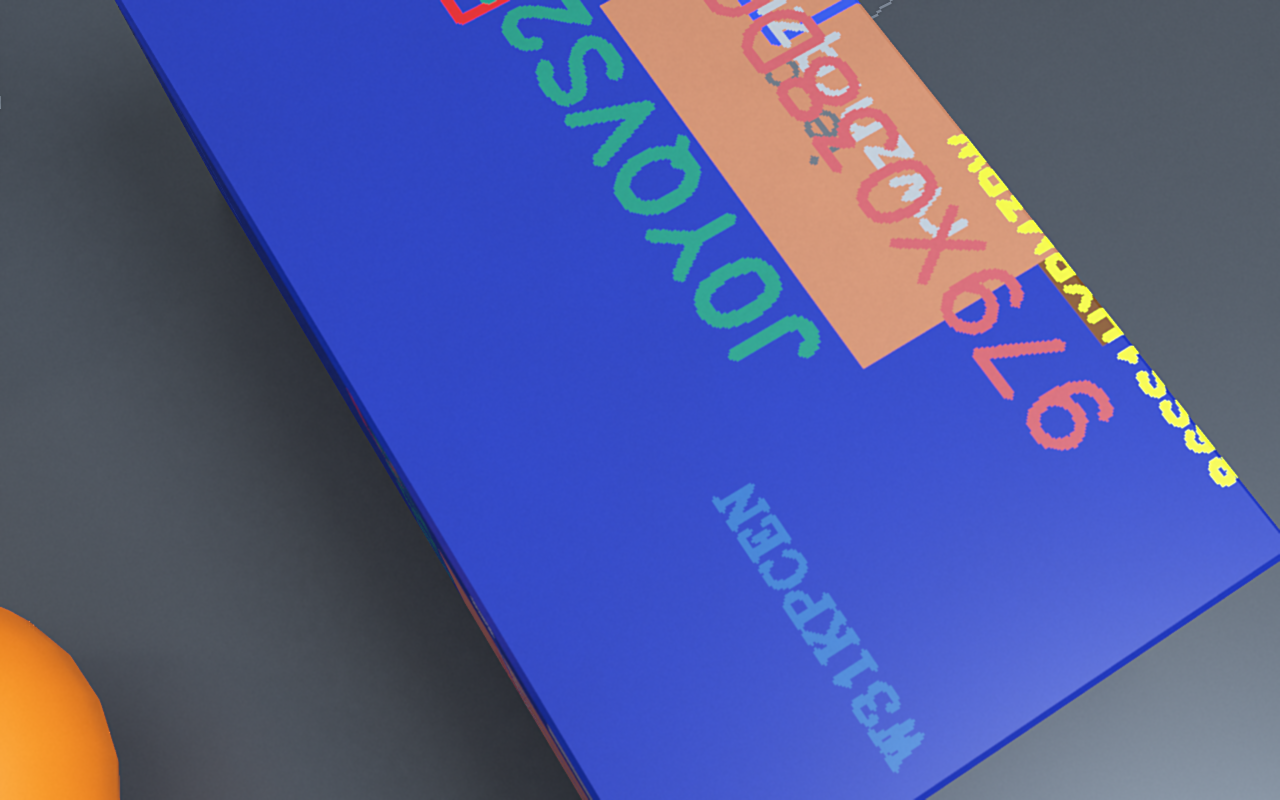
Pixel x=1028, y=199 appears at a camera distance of 27.8cm.
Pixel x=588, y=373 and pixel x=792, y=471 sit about 3.0cm from each other.
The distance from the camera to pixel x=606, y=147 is 21.2cm.
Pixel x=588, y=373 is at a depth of 20.0cm.
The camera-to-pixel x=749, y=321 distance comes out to 20.2cm.
